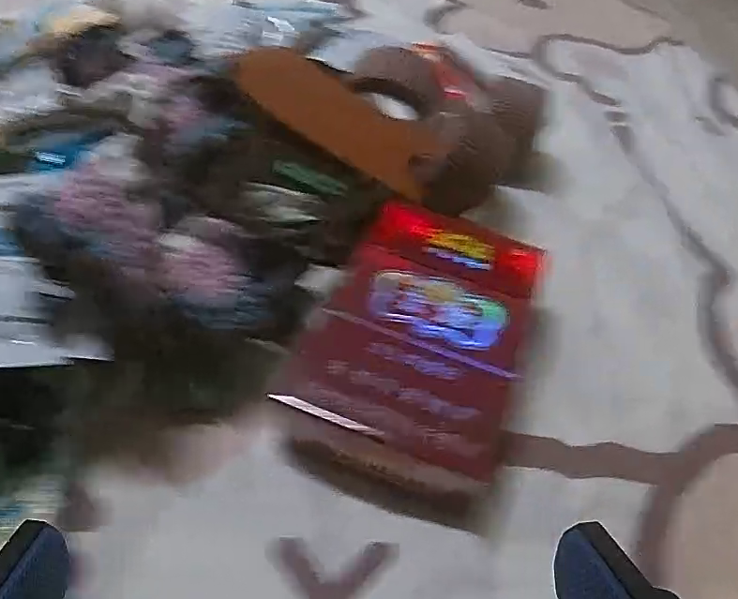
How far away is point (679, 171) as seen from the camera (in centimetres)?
27.2

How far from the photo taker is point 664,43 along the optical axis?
1.282 ft

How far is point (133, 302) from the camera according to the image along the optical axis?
12.8cm

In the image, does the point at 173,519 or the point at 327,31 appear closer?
the point at 173,519

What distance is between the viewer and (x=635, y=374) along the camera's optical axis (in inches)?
6.93

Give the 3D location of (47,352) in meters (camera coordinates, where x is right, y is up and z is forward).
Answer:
(-0.076, -0.011, 0.122)

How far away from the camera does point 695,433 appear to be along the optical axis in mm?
160

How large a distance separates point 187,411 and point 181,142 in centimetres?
8.3

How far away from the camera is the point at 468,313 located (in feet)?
0.54

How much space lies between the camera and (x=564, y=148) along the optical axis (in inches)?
10.72

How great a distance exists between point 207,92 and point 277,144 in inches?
1.29

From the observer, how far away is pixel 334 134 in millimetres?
204

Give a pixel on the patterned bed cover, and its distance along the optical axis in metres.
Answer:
(730, 277), 0.218 metres

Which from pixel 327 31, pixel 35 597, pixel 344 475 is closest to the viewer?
pixel 35 597

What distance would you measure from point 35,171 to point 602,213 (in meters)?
0.23

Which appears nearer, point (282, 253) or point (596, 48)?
point (282, 253)

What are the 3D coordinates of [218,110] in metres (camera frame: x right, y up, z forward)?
(-0.048, 0.062, 0.177)

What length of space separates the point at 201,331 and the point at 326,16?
0.20m
